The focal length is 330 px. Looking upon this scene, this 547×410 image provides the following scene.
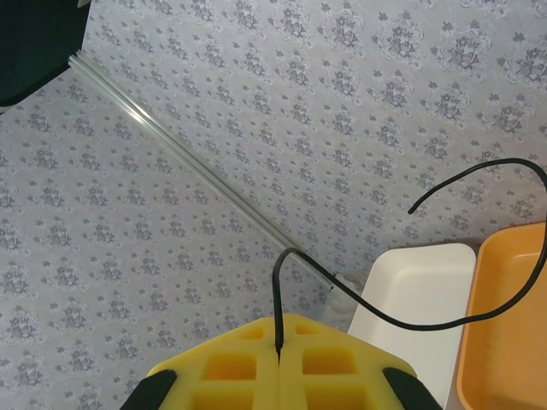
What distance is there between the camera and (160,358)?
759mm

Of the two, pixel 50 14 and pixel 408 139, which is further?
pixel 50 14

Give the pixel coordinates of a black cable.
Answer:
(279, 342)

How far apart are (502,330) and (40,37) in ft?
11.79

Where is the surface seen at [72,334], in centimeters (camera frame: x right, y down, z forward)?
(-41.2, 26.3, 67.3)

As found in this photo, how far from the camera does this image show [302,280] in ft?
3.47

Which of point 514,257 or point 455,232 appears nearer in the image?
point 514,257

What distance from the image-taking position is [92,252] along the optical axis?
73.3 centimetres

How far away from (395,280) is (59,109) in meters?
0.91

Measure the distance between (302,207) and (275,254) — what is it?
0.20 meters

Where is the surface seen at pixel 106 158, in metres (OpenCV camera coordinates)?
(-0.406, -0.113, 0.801)

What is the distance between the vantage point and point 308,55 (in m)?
0.56

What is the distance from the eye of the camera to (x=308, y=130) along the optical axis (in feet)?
2.26

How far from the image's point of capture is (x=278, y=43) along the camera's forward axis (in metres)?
0.57

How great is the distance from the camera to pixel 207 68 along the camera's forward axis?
0.68m

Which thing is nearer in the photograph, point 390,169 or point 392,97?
point 392,97

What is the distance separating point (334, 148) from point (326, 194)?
15.2cm

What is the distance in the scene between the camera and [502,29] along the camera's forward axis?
425 mm
